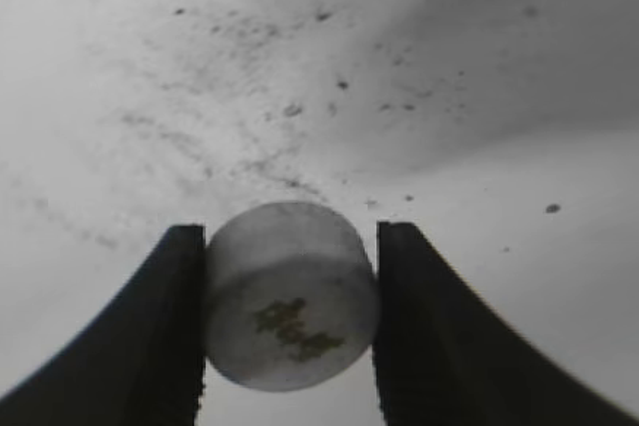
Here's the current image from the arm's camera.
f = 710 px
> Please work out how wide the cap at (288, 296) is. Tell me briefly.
I'd put it at 2.6 centimeters.
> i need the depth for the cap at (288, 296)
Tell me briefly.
About 10.3 centimeters.
